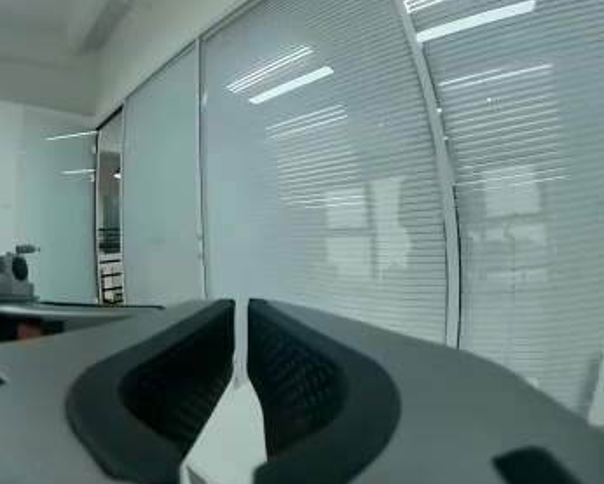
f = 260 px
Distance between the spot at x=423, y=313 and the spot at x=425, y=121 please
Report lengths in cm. 58.8 cm
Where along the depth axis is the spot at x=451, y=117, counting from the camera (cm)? 69.8 cm
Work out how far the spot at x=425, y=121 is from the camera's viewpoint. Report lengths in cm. 74.1 cm
